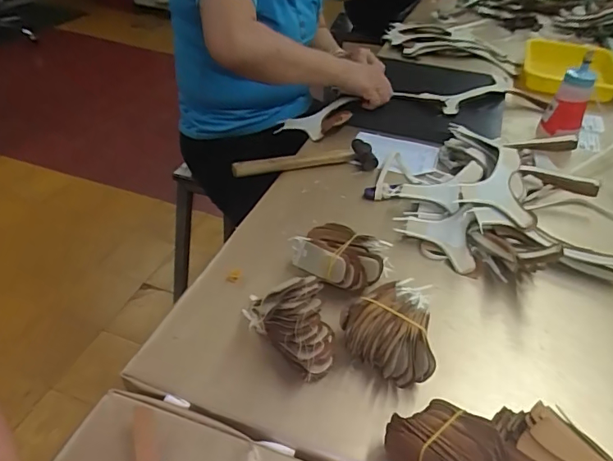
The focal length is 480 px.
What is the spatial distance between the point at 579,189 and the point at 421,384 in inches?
15.61

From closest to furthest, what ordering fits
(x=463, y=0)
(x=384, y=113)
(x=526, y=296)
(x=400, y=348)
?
1. (x=400, y=348)
2. (x=526, y=296)
3. (x=384, y=113)
4. (x=463, y=0)

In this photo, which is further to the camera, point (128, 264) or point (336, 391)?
point (128, 264)

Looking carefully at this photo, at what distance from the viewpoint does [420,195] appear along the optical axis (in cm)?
61.3

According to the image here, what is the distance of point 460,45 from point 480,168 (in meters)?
0.499

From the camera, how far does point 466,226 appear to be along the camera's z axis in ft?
1.871

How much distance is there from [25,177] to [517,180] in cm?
171.5

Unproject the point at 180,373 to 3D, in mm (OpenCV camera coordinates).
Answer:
(-116, 132, 440)

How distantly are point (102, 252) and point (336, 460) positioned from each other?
1332 mm

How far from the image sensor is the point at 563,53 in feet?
3.151

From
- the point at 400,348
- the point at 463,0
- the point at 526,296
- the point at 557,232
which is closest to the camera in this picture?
the point at 400,348

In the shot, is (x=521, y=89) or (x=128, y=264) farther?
(x=128, y=264)

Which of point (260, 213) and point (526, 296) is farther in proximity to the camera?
point (260, 213)

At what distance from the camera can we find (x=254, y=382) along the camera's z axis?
0.441 m

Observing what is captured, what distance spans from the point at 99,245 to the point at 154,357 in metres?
1.221

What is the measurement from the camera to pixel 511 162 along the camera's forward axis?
0.596 meters

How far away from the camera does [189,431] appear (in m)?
0.395

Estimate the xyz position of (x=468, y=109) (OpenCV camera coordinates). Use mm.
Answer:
(276, -205, 804)

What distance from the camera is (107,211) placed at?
160.6 centimetres

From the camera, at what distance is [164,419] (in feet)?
1.311

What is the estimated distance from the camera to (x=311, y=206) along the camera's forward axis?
642 mm

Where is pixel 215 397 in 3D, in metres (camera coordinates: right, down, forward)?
(-0.081, 0.149, 0.426)

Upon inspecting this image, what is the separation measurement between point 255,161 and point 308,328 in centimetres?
31.8
